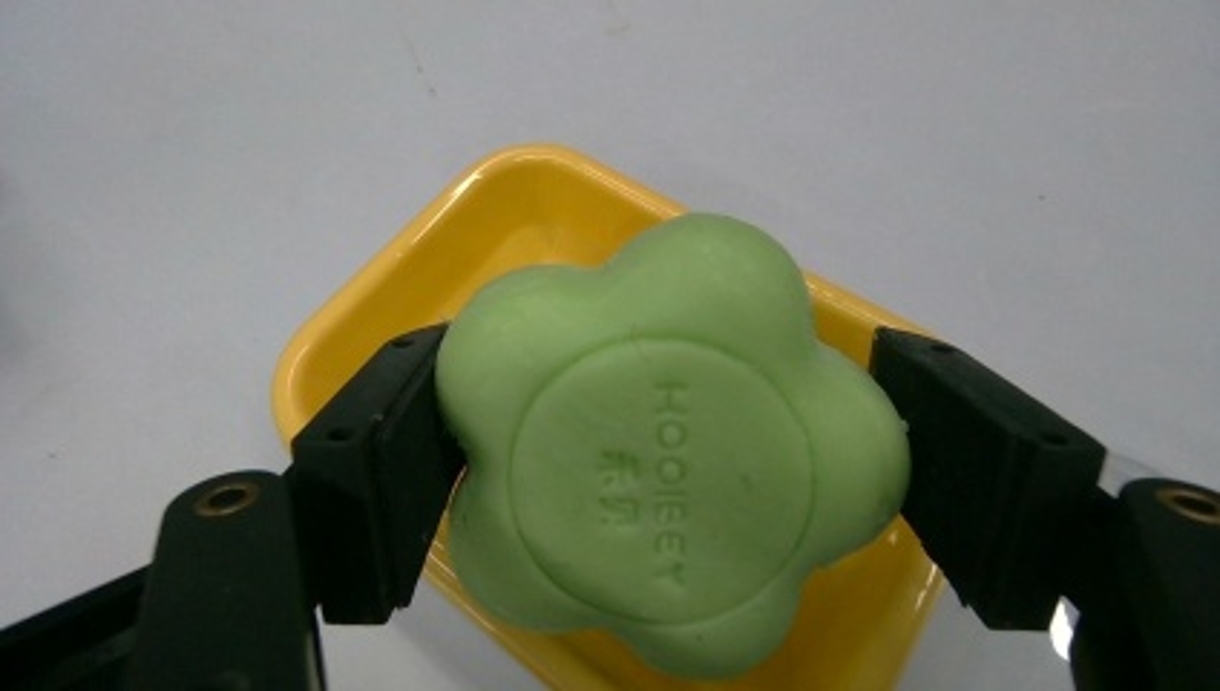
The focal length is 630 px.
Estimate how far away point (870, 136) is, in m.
0.196
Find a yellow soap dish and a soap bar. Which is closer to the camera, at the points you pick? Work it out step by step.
Yellow soap dish: at (539, 208), depth ≈ 16.1 cm
Soap bar: at (683, 441), depth ≈ 7.0 cm
Comparison: 7.0 < 16.1
Closer: soap bar
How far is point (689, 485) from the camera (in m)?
0.071
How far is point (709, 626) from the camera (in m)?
0.072
